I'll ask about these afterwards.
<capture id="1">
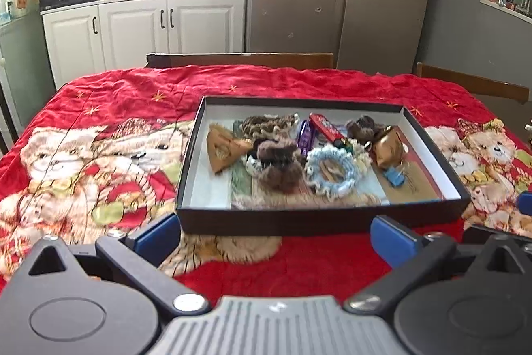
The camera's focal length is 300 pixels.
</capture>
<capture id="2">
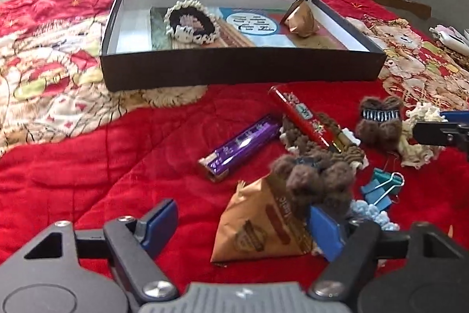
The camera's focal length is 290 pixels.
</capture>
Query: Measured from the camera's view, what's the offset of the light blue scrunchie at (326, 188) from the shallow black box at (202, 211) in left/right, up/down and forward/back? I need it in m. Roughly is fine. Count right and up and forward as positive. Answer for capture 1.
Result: 0.12, 0.01, 0.06
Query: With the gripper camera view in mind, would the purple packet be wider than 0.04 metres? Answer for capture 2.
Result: No
